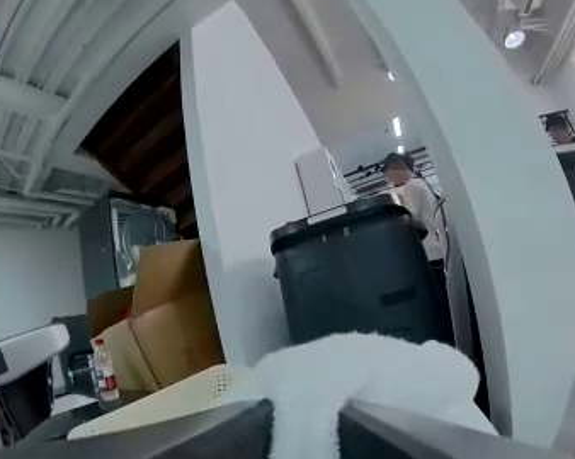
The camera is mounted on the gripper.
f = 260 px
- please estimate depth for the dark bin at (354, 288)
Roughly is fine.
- It's about 0.8 m away.
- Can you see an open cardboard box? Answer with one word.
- Yes
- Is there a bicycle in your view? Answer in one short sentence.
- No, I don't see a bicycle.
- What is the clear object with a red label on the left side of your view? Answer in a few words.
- A plastic bottle.
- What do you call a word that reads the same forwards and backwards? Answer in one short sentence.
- It is called a palindrome.
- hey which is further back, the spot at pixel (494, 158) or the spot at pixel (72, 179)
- The spot at pixel (72, 179) lies farther out.
